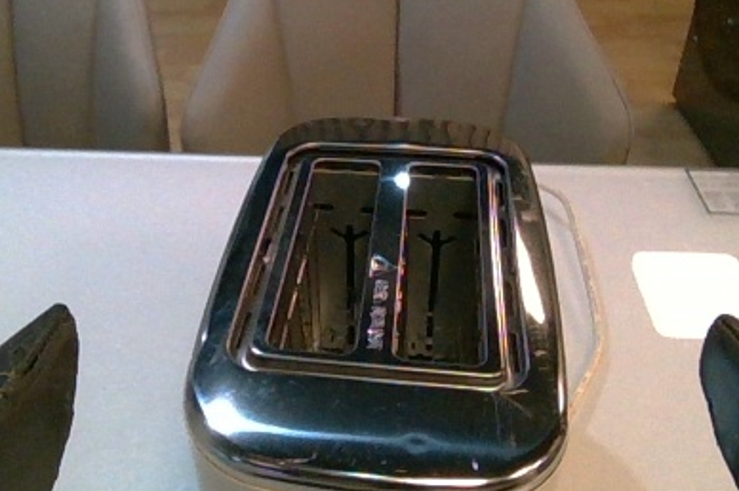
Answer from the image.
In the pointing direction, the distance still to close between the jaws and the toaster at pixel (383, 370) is 5.7 inches.
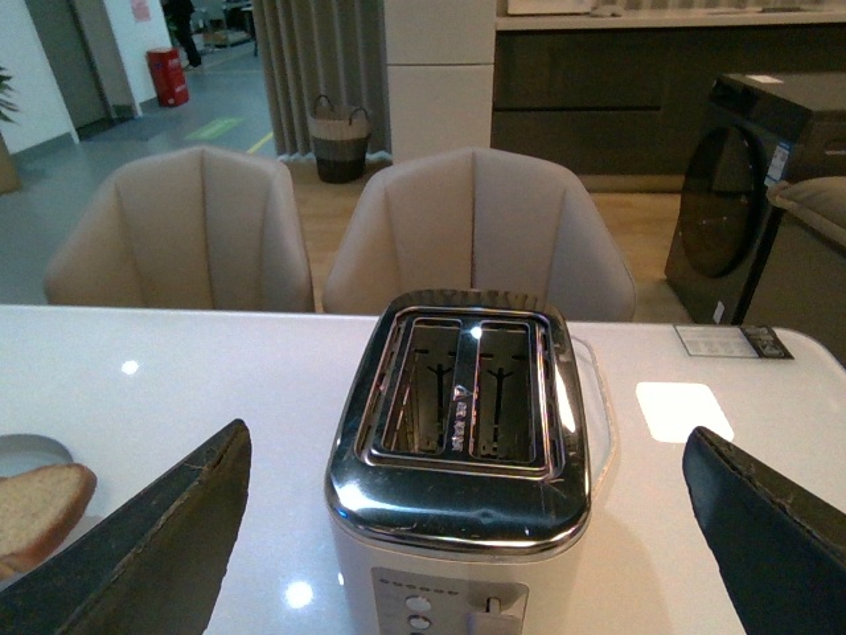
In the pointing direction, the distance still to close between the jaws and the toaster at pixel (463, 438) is 6.5 inches.
